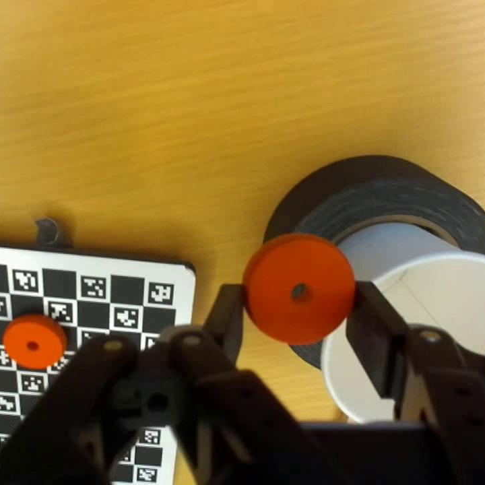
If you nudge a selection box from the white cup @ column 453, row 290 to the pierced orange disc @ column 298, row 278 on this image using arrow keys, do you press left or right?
left
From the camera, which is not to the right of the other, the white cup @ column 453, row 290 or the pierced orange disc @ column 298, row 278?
the pierced orange disc
